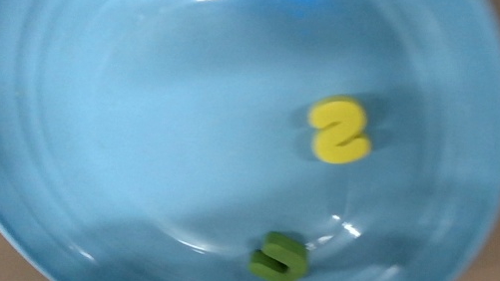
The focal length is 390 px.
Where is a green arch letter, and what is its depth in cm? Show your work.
Pixel: (278, 260)
Opposite edges: (259, 250), (306, 273)
Size in the image = √((306 − 259)² + (273 − 250)²) = 52 px
Physical size ≈ 2.3 cm
Distance from the camera = focal length × physical size / size in the image = 390 × 2.3 / 52 = 17.2 cm
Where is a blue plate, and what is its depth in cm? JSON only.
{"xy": [87, 126], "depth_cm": 15.2}
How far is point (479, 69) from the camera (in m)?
0.12
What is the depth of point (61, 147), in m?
0.15
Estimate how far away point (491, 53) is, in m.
0.11
